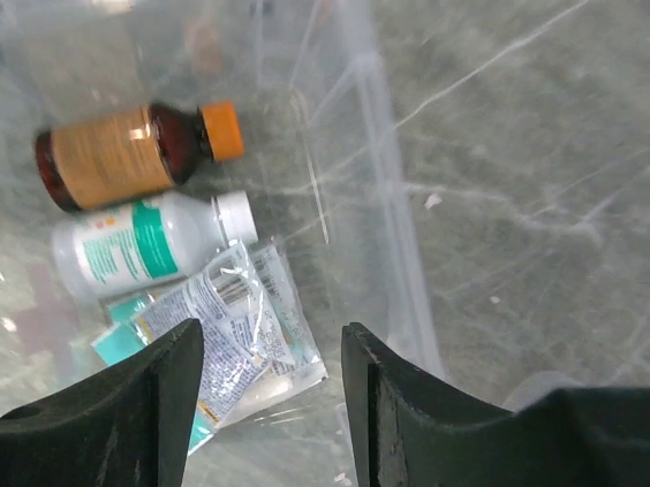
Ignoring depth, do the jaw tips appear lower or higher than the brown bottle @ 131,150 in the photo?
The jaw tips are lower in the photo.
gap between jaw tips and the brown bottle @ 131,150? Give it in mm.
126 mm from the fingertips.
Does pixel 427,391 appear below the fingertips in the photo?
Yes.
